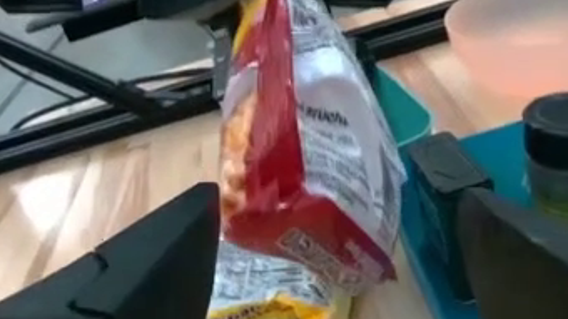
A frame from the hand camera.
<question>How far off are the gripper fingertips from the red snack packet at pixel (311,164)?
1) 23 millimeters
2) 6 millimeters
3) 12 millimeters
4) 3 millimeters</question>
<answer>1</answer>
